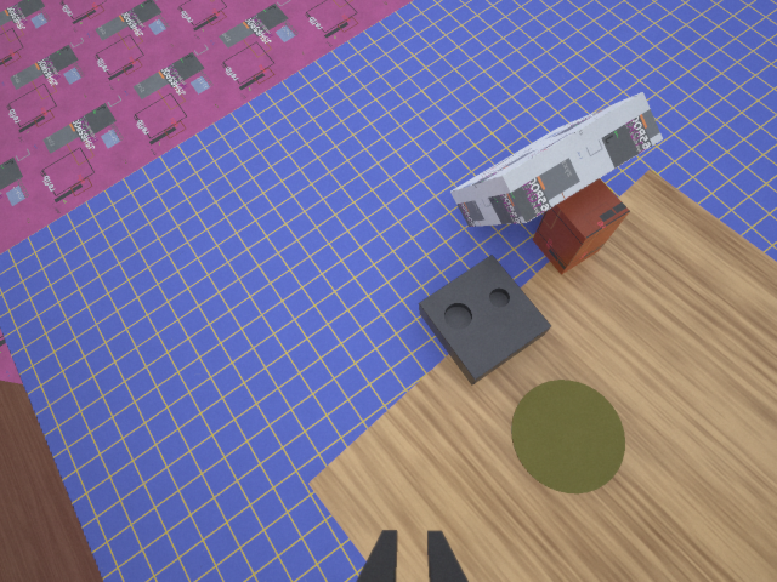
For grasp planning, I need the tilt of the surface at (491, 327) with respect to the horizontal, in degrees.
approx. 0°

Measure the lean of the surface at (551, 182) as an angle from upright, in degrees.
approx. 60°

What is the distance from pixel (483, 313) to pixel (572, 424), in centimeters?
approx. 11.1 cm

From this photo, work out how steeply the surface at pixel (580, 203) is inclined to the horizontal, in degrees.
approx. 0°

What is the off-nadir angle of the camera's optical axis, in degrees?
approx. 20°

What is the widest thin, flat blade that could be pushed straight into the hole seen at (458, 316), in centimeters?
approx. 2.2 cm

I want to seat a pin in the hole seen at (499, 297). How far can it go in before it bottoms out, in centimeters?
approx. 0.9 cm

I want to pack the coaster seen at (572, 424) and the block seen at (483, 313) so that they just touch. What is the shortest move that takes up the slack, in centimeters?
approx. 2.9 cm

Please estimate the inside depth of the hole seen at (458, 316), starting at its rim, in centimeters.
approx. 1.0 cm

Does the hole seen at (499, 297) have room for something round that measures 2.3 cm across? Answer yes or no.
no

